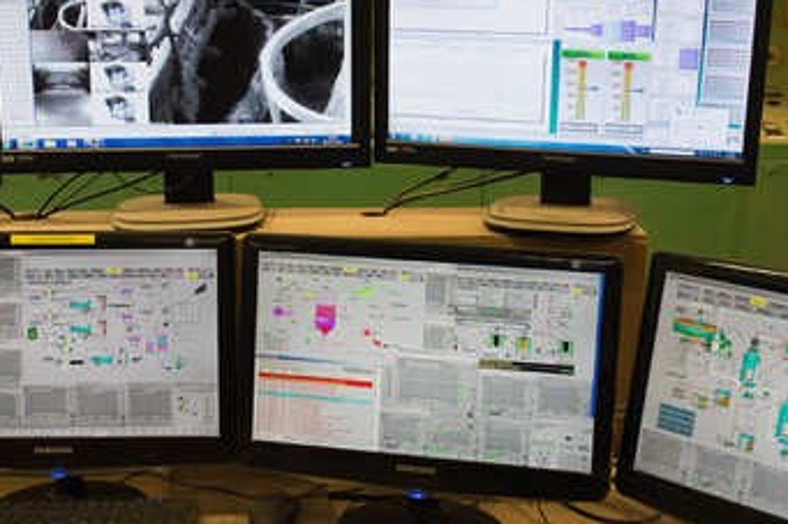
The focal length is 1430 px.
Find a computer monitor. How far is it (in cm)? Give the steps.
Location: (571, 58)
Endpoints: (377, 58), (761, 63)
Size in pixels = √((761 − 377)² + (63 − 58)²) = 384 px
Actual size ≈ 49.3 cm
Distance = focal length × actual size ÷ size in pixels = 1430 × 49.3 ÷ 384 = 183.6 cm
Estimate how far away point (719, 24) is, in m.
1.789
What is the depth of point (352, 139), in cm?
191.6
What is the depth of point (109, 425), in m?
1.802
